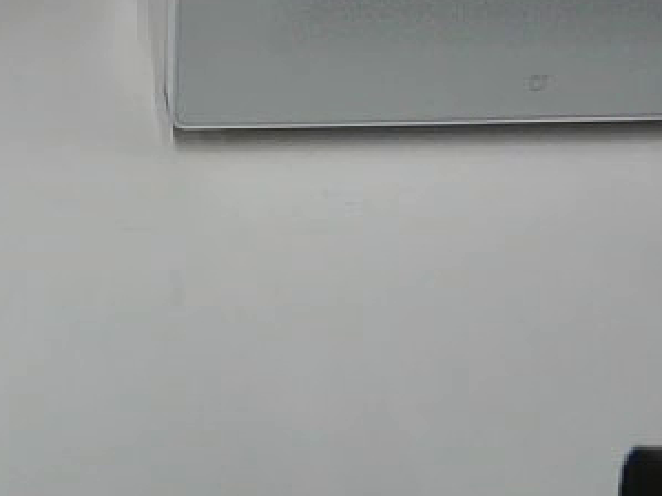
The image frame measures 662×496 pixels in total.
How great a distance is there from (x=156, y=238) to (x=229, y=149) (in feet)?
0.238

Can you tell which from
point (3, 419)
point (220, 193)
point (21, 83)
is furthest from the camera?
point (21, 83)

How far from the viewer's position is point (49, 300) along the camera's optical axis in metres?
0.470

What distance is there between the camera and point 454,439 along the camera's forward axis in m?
0.444

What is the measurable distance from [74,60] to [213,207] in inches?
5.40

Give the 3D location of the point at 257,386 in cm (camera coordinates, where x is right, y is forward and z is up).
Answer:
(-3.0, 45.1, -5.7)

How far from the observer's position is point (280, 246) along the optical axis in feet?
1.670

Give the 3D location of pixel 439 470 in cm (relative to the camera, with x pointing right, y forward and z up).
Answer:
(4.2, 43.4, -8.7)

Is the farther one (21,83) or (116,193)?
(21,83)

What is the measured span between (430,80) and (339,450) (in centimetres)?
19.9

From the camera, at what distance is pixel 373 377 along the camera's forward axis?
462mm

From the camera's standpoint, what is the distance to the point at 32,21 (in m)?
0.613

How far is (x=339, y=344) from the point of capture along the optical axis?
472 millimetres

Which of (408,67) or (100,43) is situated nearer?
(408,67)

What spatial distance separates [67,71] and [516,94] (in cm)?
23.4

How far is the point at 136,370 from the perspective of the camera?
448 millimetres

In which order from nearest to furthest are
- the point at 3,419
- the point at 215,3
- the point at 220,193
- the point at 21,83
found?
1. the point at 3,419
2. the point at 215,3
3. the point at 220,193
4. the point at 21,83

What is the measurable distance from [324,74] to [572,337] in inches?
6.56

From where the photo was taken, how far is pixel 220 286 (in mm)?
488

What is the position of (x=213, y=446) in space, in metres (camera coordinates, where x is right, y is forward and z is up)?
(-0.046, 0.427, -0.078)

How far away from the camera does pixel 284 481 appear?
0.420 m

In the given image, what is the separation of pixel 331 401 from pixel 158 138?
0.593 ft
